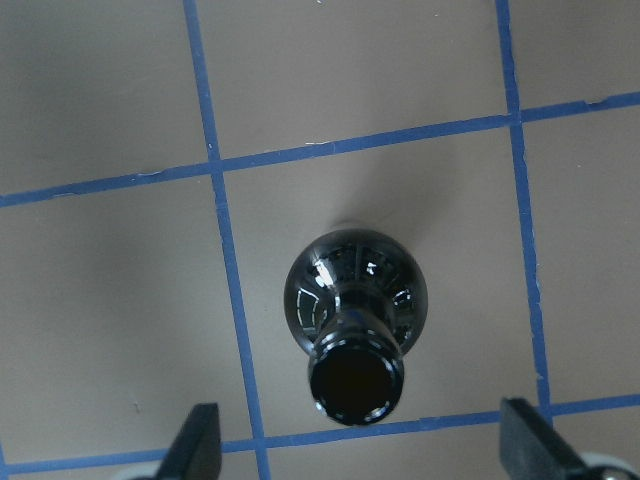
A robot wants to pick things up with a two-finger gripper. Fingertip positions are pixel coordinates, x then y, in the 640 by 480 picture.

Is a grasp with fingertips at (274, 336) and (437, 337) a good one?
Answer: Yes

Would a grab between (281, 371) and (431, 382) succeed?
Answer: Yes

